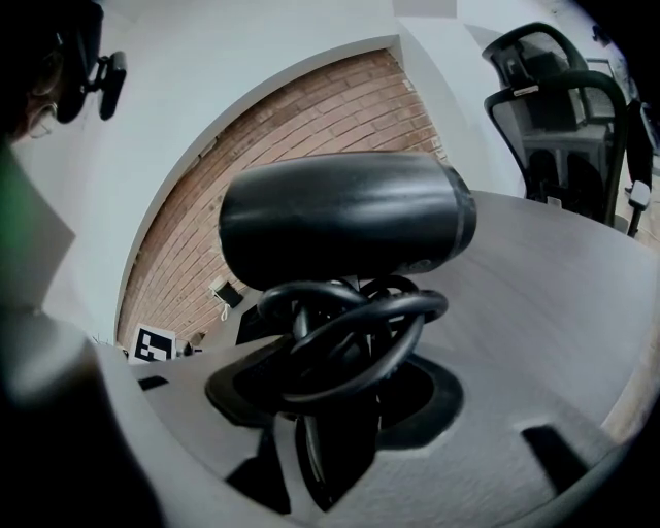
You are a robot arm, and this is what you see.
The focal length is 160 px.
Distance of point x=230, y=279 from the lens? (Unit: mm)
Looks like 814 mm.
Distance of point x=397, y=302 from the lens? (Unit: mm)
Looks like 65 mm.
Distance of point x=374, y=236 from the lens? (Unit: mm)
Looks like 68 mm.
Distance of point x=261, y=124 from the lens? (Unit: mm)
Looks like 513 mm.
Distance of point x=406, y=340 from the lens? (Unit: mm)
Looks like 63 mm.
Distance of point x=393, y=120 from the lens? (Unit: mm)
Looks like 526 mm.
